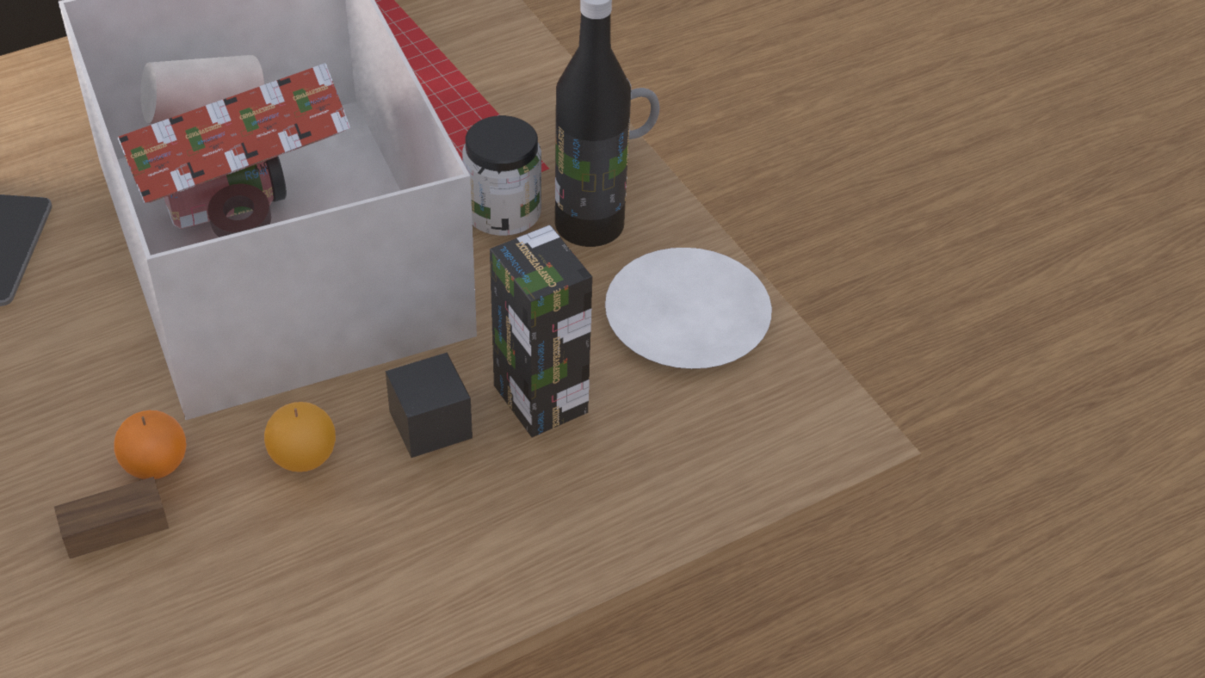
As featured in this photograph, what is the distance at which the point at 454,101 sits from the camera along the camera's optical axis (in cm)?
197.1

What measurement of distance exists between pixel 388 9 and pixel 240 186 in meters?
0.435

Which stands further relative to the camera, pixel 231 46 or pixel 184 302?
pixel 231 46

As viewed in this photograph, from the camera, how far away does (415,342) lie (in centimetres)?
169.1

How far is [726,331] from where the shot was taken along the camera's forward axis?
1.731m

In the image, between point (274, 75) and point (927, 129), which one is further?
point (927, 129)

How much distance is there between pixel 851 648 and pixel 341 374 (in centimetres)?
91.1

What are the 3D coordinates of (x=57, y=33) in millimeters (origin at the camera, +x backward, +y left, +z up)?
(-2281, 737, 413)

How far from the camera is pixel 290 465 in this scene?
61.74 inches

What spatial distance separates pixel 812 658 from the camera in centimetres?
224.7

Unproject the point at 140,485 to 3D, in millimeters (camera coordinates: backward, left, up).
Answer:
(-1542, 422, -134)

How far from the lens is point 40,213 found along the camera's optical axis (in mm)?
1814

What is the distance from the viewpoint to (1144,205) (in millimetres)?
2866

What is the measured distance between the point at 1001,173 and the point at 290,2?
1.494 meters

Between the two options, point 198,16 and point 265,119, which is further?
point 198,16

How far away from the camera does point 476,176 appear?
176.3cm

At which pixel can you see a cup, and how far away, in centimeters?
(194, 83), 172.1 centimeters

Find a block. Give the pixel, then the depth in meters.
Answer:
(111, 517), 1.517 meters

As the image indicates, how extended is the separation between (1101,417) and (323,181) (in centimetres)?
129.2
